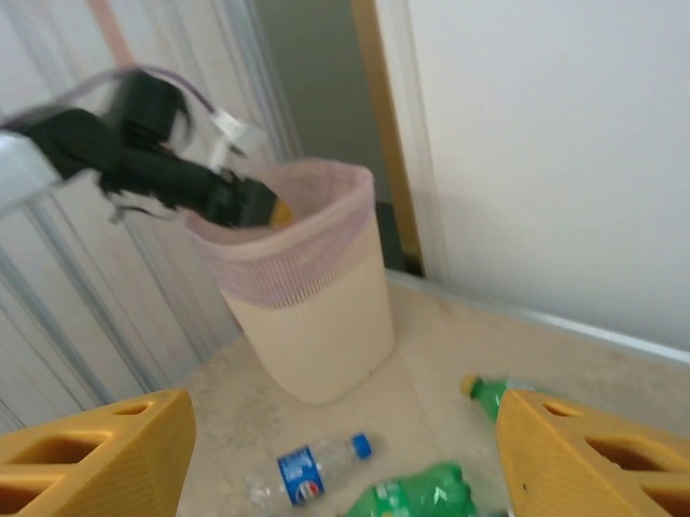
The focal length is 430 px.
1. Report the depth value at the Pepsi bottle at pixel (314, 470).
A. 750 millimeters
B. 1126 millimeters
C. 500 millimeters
C
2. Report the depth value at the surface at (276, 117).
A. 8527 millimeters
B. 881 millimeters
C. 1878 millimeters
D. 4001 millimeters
B
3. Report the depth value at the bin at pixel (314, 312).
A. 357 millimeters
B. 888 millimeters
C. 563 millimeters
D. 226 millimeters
C
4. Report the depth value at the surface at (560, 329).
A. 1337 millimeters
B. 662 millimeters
B
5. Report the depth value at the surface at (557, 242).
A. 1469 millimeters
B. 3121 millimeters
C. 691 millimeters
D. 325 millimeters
C
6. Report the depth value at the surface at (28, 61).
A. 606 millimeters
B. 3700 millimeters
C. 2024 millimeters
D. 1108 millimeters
A
